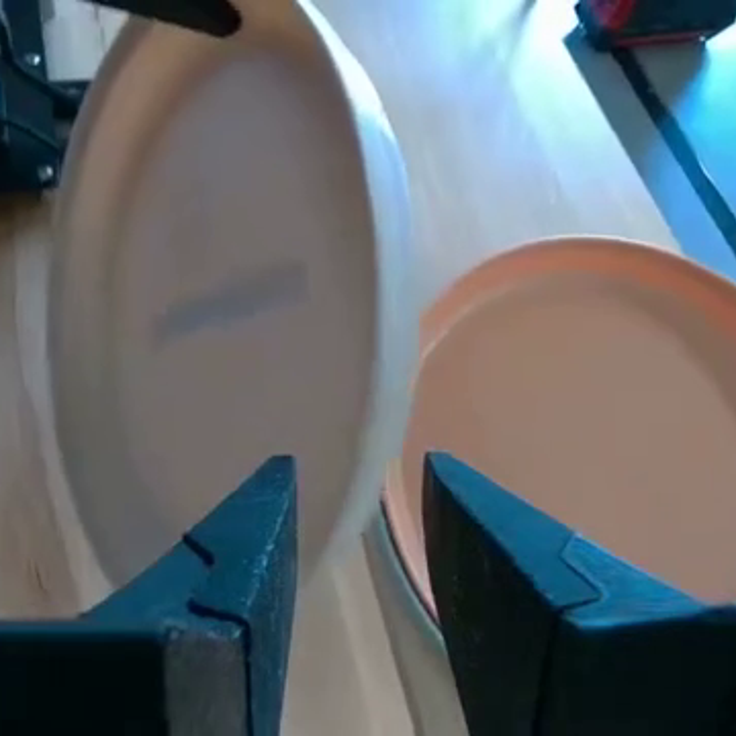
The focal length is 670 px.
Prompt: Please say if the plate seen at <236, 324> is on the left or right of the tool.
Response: Left, that's it.

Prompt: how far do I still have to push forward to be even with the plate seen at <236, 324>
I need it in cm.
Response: 8.7 centimetres forward.

